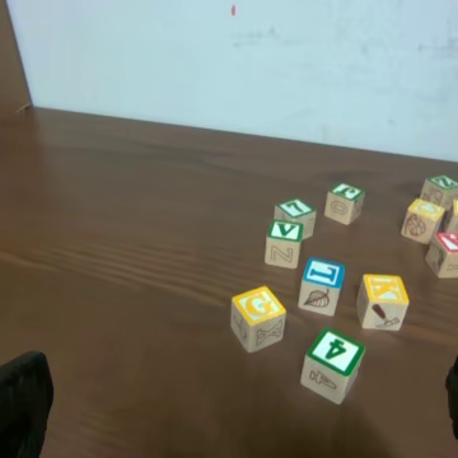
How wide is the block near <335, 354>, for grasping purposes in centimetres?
Roughly 3.2 centimeters.
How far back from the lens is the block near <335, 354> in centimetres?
Roughly 26.3 centimeters.
